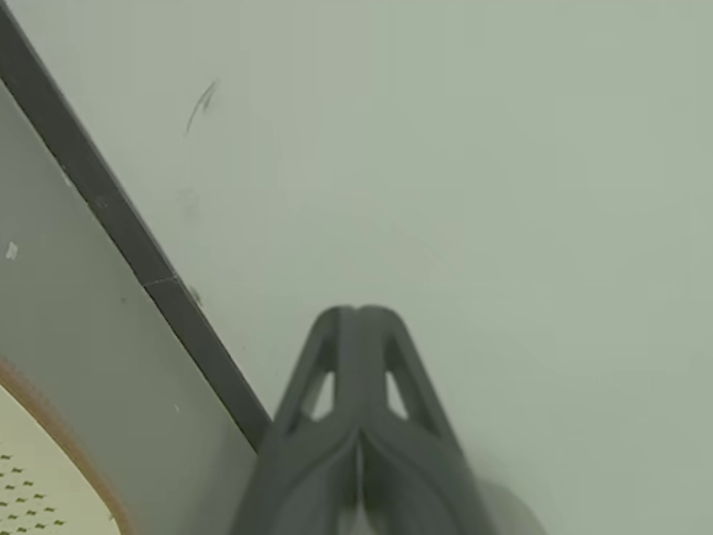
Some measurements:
### Estimate how far from the lens the point at [436, 76] is.
It's about 0.591 meters away.

### Estimate how far from the lens the point at [265, 29] is.
It's about 0.604 meters away.

### Estimate how far from the lens the point at [132, 10] is.
It's about 0.623 meters away.

### Estimate how far from the lens the point at [490, 205] is.
It's about 0.648 meters away.

### Estimate how far from the lens the point at [513, 105] is.
It's about 0.589 meters away.

